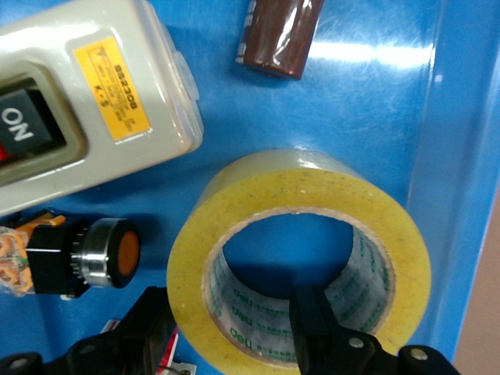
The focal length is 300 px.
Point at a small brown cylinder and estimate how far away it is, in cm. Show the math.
Pixel: (280, 35)
Edge pixels: (245, 22), (311, 41)
Span in the image = √((311 - 245)² + (41 - 22)²) = 69 px
Actual span ≈ 2.8 cm
Depth = focal length × actual span / span in the image = 300 × 2.8 / 69 = 12.2 cm
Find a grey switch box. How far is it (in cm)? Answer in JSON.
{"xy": [86, 101], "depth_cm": 10.1}
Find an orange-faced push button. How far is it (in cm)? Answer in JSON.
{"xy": [101, 254], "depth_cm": 14.1}
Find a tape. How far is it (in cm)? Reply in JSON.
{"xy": [301, 187], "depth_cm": 11.2}
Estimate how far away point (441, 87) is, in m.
0.143
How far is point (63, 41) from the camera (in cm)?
9.5
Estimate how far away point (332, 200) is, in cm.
11.4
